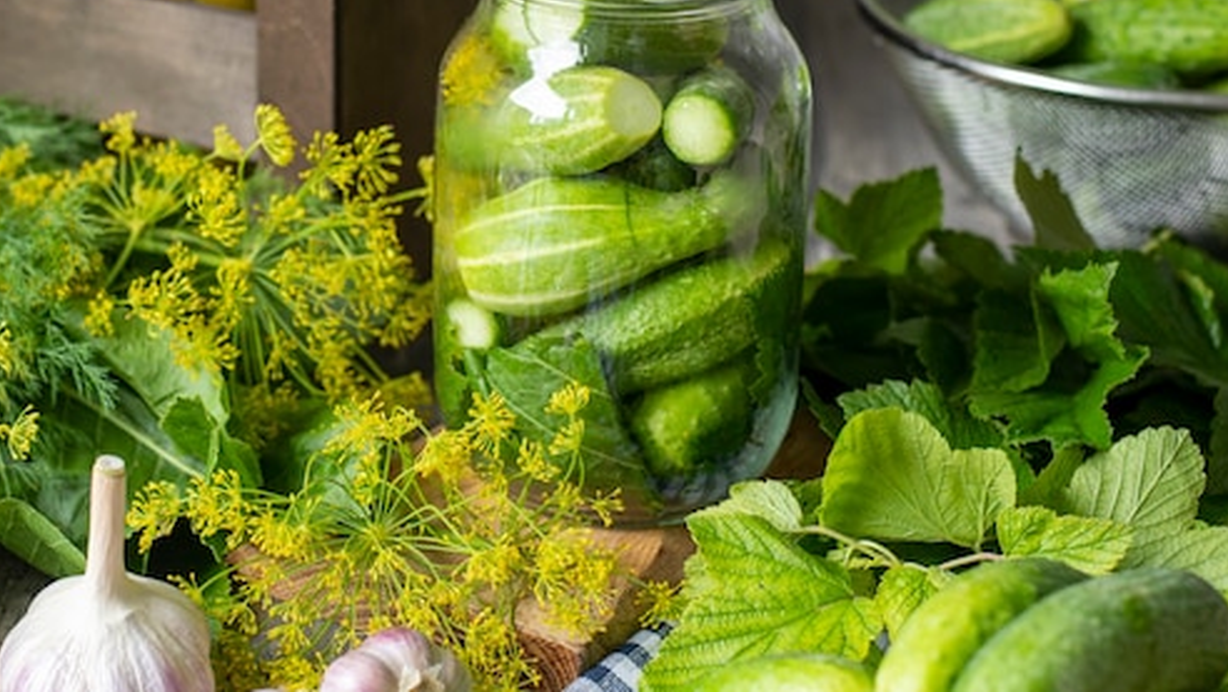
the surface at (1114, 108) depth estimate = 110.4 cm.
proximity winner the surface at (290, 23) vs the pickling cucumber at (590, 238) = The pickling cucumber at (590, 238).
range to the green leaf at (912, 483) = 84.2 cm.
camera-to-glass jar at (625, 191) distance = 86.8 cm.
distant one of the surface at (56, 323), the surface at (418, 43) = The surface at (418, 43).
